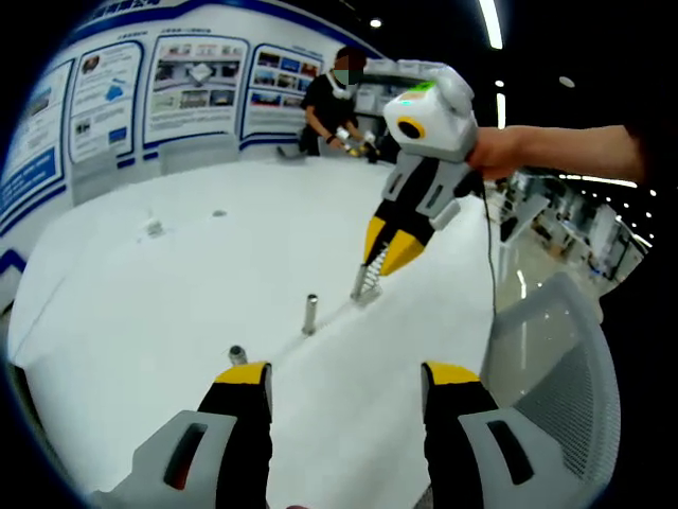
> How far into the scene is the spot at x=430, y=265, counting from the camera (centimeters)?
45.3 cm
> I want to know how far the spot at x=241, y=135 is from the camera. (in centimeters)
188.3 cm
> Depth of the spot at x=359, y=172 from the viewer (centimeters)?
115.4 cm
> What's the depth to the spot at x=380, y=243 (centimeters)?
22.2 cm
